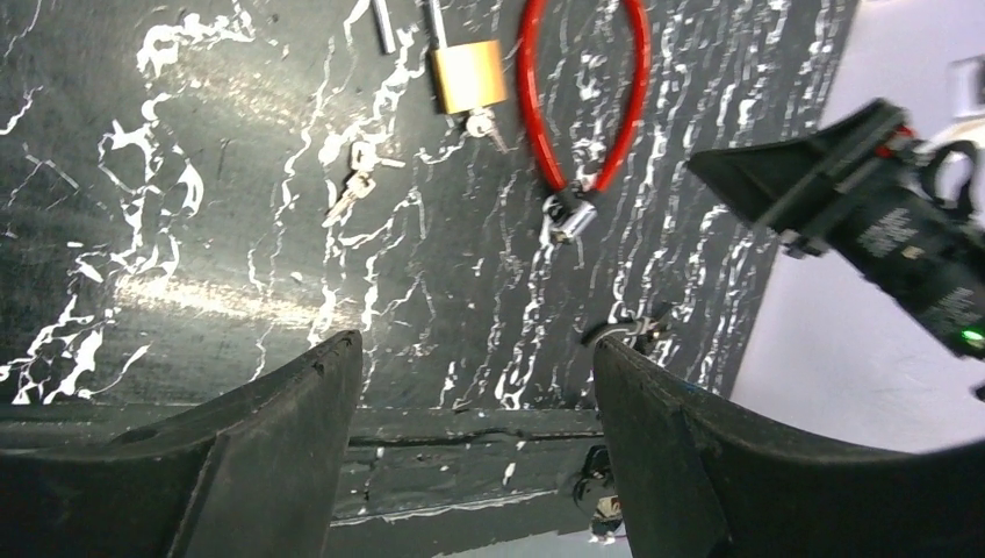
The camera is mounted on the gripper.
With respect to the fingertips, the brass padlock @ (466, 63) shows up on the left side of the frame.
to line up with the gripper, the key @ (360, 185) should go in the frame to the right.
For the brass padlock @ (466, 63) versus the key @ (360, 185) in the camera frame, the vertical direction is up.
